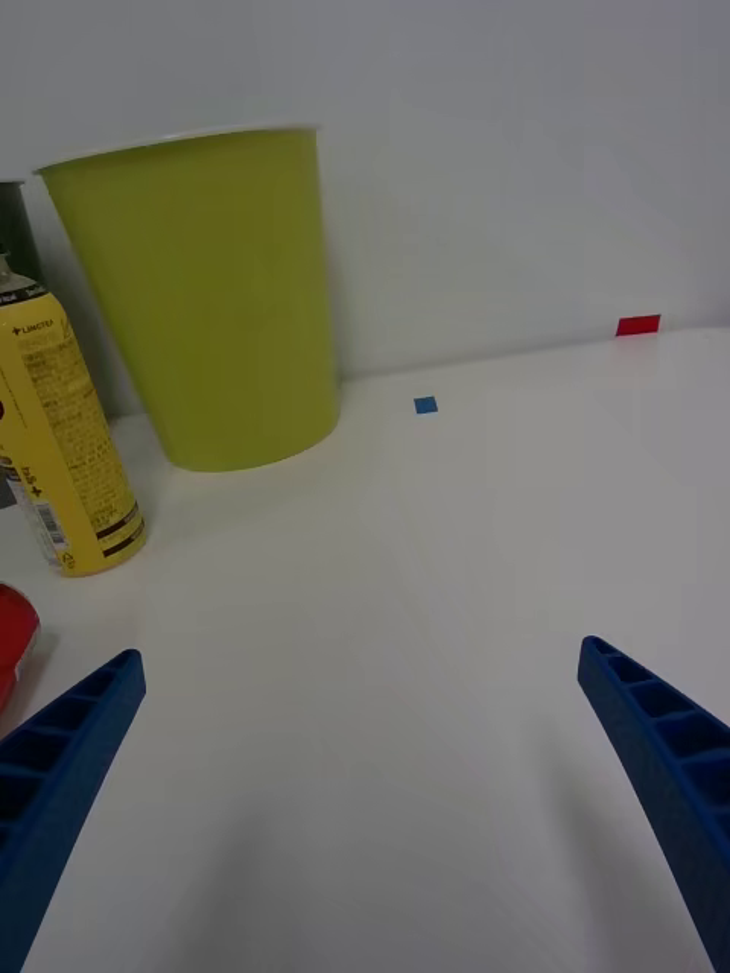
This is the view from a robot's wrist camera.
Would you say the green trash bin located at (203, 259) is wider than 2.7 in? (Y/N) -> Y.
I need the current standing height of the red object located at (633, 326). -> 0.6 in.
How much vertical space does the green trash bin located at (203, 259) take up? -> 8.7 in.
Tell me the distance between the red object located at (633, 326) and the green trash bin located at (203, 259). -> 17.7 in.
